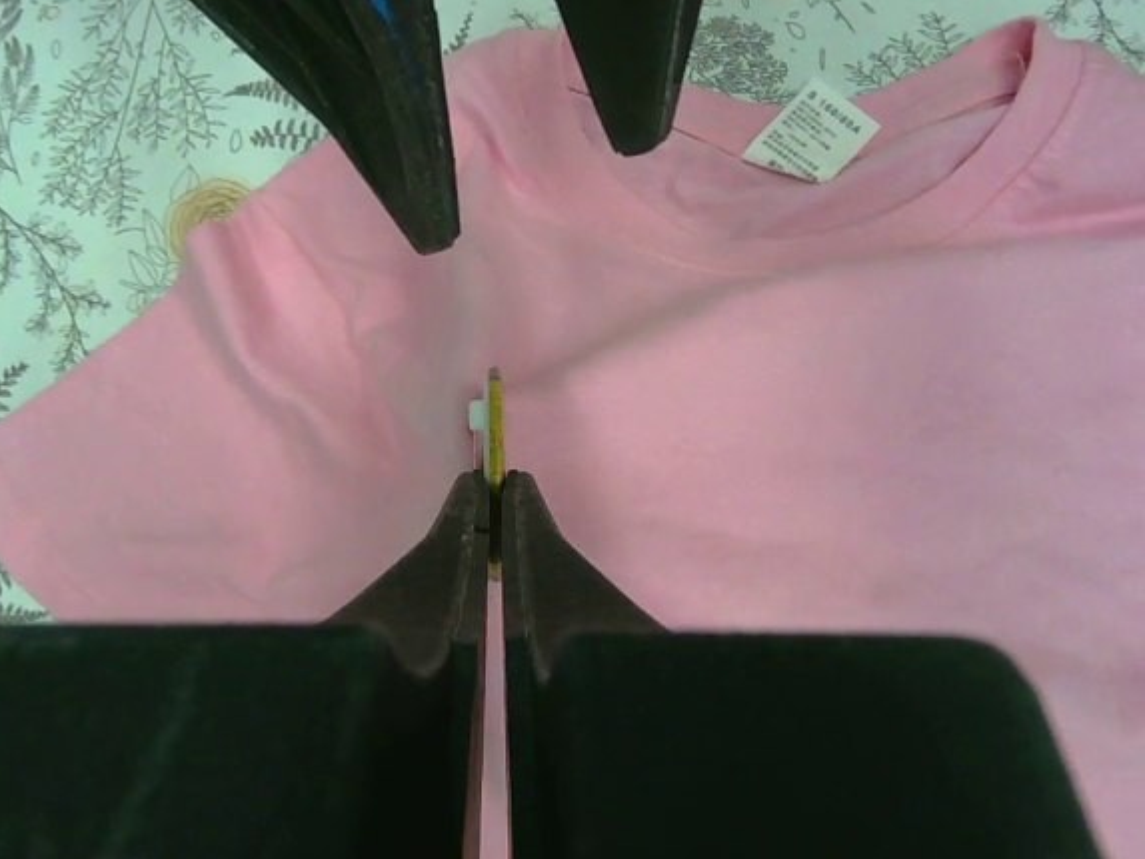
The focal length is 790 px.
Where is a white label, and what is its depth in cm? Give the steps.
Location: (810, 142)
Edges: (781, 114), (840, 168)
Size in pixels = √((840 - 781)² + (168 - 114)²) = 80 px
True size ≈ 3.0 cm
Depth = focal length × true size / size in pixels = 790 × 3.0 / 80 = 29.6 cm
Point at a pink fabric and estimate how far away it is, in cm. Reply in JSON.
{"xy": [840, 406], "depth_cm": 27.2}
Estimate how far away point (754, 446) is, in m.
0.27
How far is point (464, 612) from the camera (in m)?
0.08
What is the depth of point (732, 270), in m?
0.28
